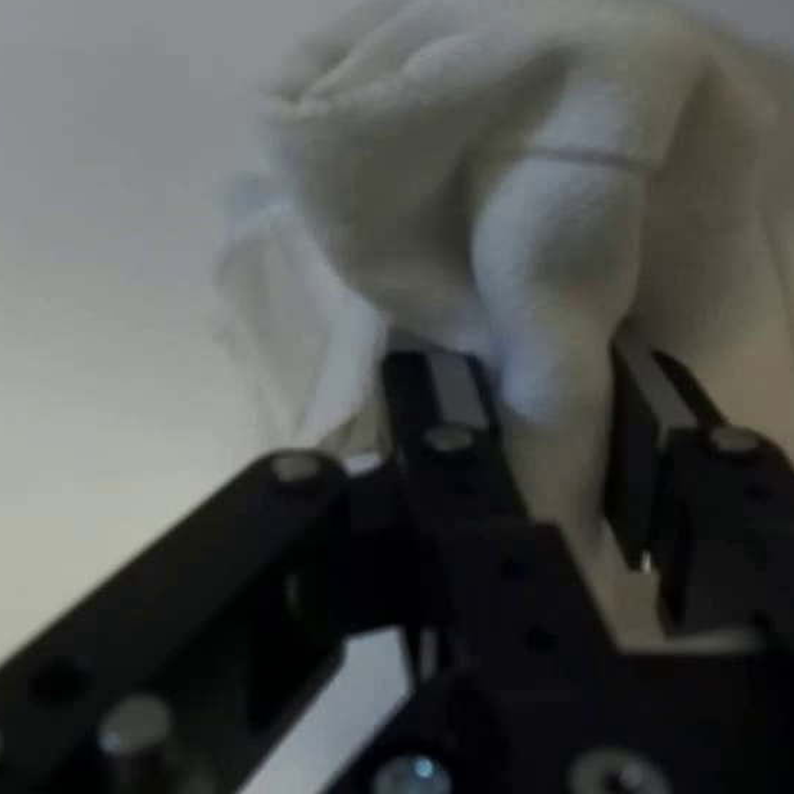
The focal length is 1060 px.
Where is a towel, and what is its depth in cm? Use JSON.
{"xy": [497, 207], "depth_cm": 15.5}
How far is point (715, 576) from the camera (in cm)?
11.1
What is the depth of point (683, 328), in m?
0.174
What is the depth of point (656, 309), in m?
0.173
